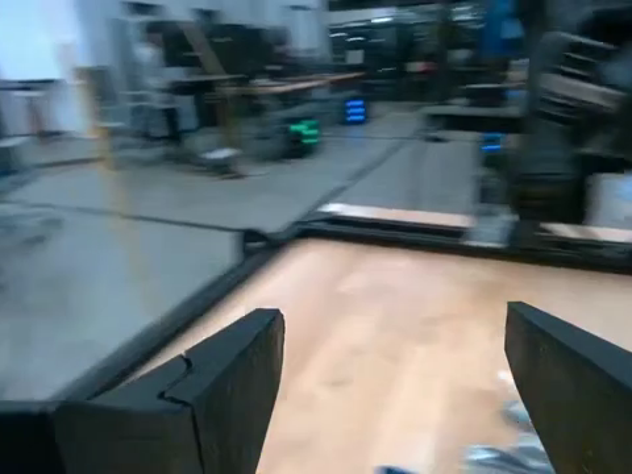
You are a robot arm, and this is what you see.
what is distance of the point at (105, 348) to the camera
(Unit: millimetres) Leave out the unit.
1948

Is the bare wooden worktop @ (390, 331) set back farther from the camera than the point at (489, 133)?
no

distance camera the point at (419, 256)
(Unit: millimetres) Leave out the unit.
641

